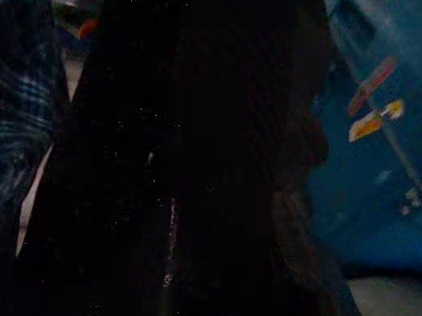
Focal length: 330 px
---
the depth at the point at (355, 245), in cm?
40.4 cm

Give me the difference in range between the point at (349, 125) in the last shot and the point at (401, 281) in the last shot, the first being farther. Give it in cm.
6.9 cm

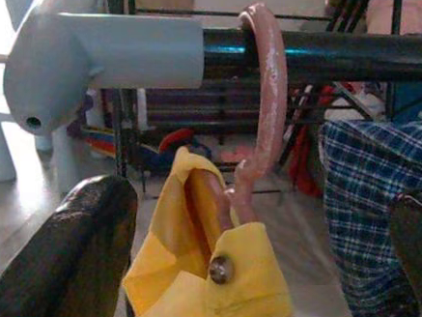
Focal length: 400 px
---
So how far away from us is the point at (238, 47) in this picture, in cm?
13.6 cm

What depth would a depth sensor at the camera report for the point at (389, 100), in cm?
83.3 cm

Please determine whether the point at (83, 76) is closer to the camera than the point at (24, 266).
no

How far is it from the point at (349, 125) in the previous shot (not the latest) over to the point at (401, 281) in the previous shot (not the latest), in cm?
19.3 cm

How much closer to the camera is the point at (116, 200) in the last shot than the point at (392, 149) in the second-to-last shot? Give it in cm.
28.1 cm

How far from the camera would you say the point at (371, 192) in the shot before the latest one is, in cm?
38.6 cm

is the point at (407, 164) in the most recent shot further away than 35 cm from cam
no

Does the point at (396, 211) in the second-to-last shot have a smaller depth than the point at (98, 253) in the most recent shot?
no

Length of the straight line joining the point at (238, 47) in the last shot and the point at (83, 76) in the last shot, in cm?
5.3 cm

